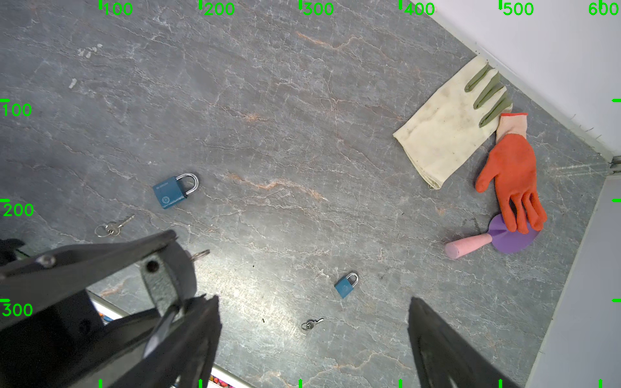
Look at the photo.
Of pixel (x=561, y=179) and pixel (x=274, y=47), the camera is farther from pixel (x=561, y=179).
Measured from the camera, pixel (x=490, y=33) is 43.6 cm away.
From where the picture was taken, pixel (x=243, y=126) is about 37.0 cm away.
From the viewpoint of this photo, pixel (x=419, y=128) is 40.4 cm away.
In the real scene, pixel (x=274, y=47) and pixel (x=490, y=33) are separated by 43.0 cm, point to point.
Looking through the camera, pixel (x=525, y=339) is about 42.2 cm away.
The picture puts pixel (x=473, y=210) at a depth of 42.2 cm.
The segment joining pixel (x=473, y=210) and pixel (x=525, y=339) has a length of 25.6 cm.
